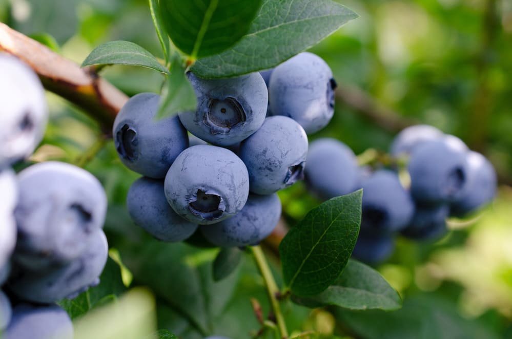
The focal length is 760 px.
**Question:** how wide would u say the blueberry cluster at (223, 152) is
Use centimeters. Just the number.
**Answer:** 4.5

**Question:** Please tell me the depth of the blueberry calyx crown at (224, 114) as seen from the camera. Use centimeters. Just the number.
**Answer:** 13.8

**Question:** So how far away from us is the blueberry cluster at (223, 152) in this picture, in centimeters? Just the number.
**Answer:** 13.7

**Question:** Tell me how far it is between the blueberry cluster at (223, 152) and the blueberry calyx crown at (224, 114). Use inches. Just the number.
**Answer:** 0.3

